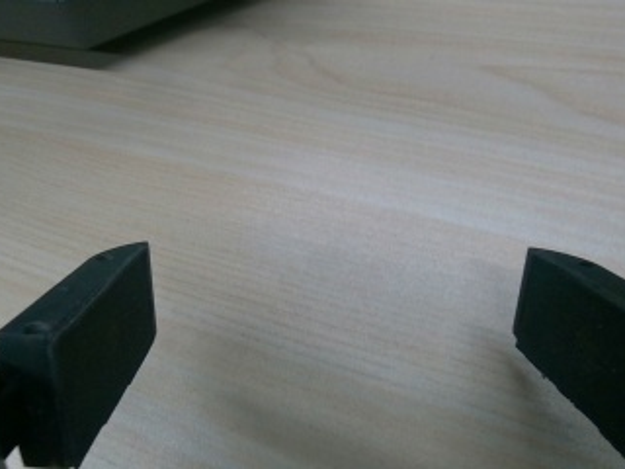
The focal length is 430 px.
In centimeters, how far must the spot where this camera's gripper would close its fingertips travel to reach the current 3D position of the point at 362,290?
1.3

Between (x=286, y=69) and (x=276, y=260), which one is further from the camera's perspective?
(x=286, y=69)

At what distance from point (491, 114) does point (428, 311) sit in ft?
0.248

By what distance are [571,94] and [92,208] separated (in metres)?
0.166

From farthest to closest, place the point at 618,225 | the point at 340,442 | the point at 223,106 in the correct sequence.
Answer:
the point at 223,106 → the point at 618,225 → the point at 340,442

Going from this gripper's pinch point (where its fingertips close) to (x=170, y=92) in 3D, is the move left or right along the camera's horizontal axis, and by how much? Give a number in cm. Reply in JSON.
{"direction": "left", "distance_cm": 6.0}

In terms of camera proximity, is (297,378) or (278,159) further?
(278,159)

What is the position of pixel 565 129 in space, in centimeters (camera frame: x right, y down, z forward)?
(8.1, -3.4, 13.9)

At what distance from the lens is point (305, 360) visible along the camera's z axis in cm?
10.7

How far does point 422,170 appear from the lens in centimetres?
13.5

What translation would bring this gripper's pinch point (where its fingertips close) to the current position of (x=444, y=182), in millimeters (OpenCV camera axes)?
(36, -22, 19)

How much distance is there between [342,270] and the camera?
0.390ft

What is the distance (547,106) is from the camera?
0.476ft

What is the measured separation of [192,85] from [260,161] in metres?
0.053

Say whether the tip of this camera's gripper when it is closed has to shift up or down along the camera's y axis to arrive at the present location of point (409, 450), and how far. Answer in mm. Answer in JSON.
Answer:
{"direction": "down", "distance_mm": 41}

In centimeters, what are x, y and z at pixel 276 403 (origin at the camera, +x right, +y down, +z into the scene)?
(-0.9, 4.1, 10.2)

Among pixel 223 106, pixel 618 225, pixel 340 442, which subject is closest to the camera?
pixel 340 442

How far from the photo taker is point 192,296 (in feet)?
0.388

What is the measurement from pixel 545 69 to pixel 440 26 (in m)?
0.044

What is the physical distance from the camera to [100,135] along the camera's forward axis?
0.514ft

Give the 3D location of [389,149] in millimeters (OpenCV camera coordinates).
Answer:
(25, -28, 140)

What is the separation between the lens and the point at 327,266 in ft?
0.393

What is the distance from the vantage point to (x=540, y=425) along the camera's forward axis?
9.3cm

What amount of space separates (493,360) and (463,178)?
0.056m

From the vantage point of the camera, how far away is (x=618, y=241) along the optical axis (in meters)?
0.117

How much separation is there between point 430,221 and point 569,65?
86 millimetres
